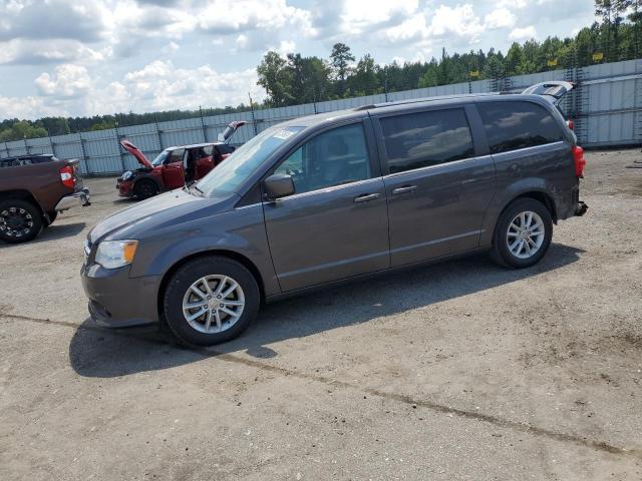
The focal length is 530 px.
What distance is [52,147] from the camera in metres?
32.8

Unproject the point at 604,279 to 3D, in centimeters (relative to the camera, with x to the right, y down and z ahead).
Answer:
(278, 38, 524)

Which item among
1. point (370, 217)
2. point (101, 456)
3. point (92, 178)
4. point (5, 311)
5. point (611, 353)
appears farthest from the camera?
point (92, 178)

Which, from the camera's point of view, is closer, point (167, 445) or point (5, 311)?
point (167, 445)

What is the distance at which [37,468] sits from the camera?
3.08 m

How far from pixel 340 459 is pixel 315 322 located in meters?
2.04

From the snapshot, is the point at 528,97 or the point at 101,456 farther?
the point at 528,97

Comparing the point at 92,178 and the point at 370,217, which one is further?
the point at 92,178

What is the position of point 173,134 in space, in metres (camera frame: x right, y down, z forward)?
(-7.71, -5.51, 27.78)

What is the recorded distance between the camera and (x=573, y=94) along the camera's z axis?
1838cm

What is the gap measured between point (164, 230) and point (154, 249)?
166 mm

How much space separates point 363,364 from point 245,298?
4.05ft

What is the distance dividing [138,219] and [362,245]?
201 centimetres

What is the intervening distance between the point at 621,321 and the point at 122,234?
4.12 m

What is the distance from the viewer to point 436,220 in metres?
5.27

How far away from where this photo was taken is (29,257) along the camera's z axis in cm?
912

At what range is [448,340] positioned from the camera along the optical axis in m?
4.24

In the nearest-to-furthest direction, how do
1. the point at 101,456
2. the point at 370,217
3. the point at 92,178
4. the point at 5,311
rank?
the point at 101,456
the point at 370,217
the point at 5,311
the point at 92,178

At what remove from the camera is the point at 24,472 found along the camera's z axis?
305 cm

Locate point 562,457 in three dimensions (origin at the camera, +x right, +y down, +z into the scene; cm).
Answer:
(125, 112, 276)

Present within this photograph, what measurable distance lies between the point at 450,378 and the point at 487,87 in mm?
18354

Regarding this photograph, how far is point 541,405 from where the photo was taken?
322cm

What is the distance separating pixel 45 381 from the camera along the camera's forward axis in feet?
13.9
